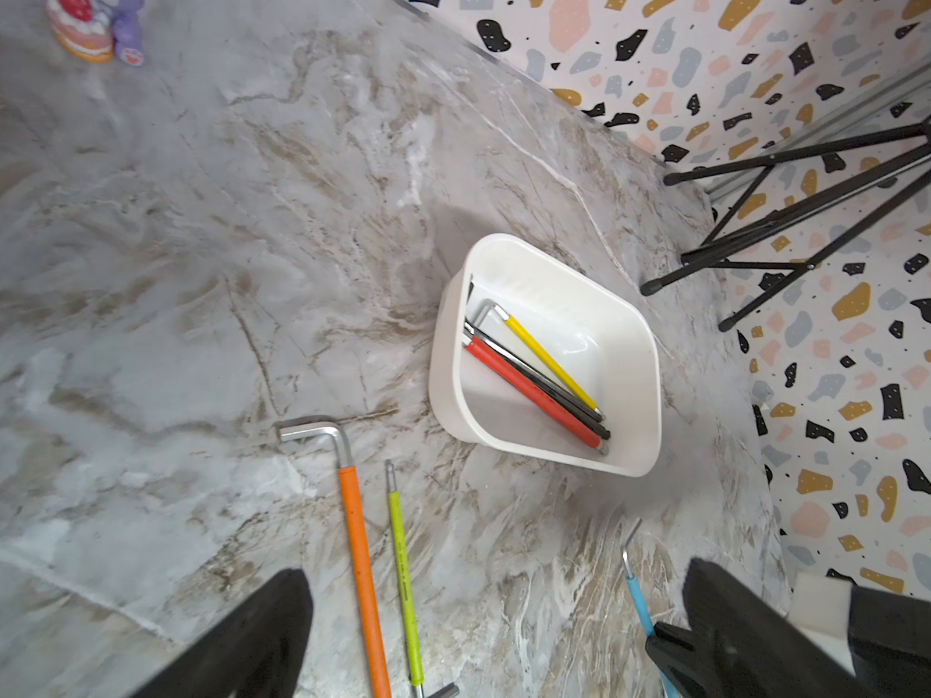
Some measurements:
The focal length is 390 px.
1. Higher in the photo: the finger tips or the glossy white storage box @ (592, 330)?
the glossy white storage box @ (592, 330)
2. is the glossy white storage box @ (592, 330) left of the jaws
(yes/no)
no
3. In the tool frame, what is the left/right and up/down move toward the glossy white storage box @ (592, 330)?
right by 10.4 cm, down by 7.8 cm
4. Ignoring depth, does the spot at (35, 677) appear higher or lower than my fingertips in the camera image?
lower
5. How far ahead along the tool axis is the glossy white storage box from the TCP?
34.1 cm
